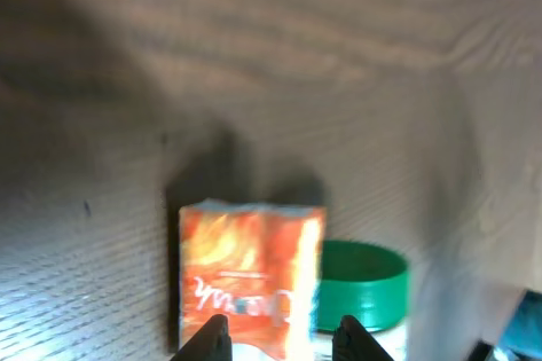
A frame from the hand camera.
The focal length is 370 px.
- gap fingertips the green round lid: 3 inches
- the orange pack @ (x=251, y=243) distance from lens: 5 inches
